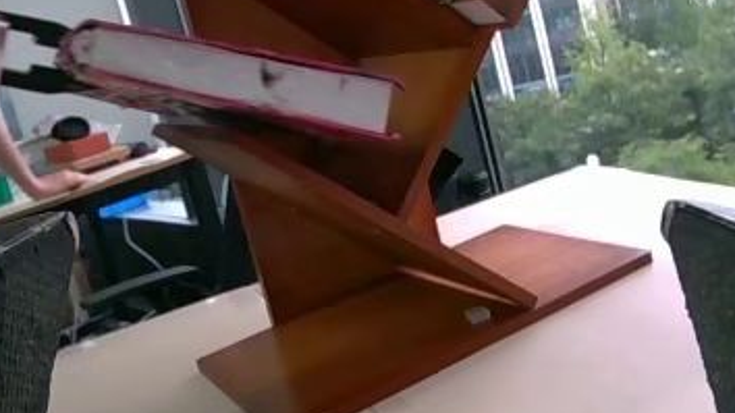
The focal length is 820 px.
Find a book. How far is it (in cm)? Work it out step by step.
Location: (127, 67)
Opposite edges: (59, 53), (386, 114)
Apparent span = sqrt((386 - 59)^2 + (114 - 53)^2) = 333 px
True span ≈ 16.5 cm
Depth = focal length * true span / apparent span = 820 * 16.5 / 333 = 40.6 cm
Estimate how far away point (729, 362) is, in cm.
8.7
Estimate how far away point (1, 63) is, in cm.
44.4
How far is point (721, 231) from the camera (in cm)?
8.9
